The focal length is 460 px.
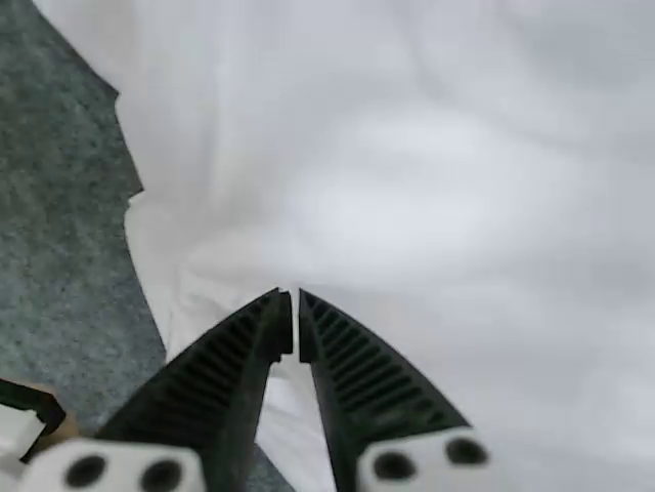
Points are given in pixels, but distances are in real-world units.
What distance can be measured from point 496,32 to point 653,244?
0.075m

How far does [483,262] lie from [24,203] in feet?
0.448

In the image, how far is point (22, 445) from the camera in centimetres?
17.9

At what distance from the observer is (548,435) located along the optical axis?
0.540 ft

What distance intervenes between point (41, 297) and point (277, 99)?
0.107 metres

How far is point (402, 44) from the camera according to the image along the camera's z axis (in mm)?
109

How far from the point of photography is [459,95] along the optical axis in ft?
0.373

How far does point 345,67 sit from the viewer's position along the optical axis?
113 millimetres

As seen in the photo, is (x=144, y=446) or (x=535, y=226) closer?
(x=144, y=446)

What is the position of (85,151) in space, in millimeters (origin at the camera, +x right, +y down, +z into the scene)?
(-65, -24, 128)

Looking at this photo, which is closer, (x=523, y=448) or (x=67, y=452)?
(x=67, y=452)

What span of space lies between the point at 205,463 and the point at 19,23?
0.112 metres

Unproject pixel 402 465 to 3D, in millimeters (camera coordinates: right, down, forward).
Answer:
(13, 36, 75)

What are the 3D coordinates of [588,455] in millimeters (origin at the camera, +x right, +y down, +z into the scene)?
(98, 79, 170)

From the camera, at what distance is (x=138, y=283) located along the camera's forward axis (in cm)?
15.0

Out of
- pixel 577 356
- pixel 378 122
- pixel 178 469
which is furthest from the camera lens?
pixel 577 356

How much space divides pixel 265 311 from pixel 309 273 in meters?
0.023

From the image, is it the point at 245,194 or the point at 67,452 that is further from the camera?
the point at 245,194

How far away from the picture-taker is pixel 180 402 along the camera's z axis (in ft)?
0.291

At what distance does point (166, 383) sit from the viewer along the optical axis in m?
0.093

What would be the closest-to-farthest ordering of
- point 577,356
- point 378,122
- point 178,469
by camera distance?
point 178,469 → point 378,122 → point 577,356

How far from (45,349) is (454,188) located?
0.154 meters

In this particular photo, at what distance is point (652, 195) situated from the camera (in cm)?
12.2
